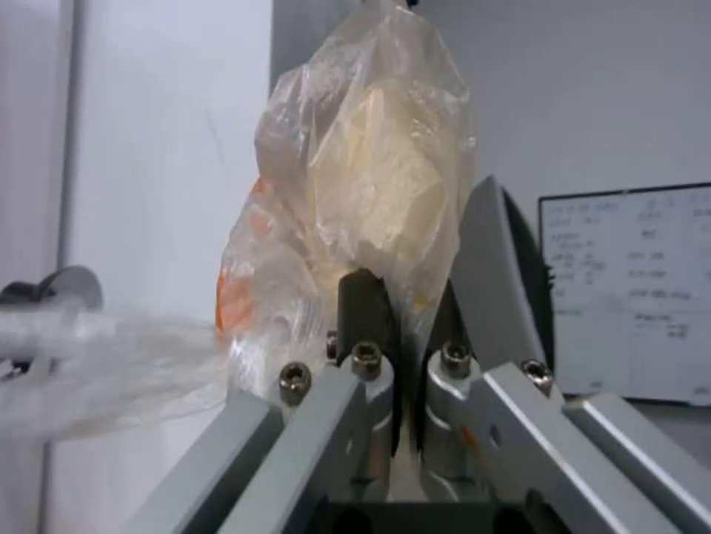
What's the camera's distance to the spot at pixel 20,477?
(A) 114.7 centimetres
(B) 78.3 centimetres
B
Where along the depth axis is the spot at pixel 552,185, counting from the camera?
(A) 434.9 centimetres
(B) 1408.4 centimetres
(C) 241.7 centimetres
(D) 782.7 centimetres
C
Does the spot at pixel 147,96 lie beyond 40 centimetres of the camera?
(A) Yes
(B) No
A
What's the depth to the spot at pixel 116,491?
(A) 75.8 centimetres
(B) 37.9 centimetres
A
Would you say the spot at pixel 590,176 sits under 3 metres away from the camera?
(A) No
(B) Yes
B
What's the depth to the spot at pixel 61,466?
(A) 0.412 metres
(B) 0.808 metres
B
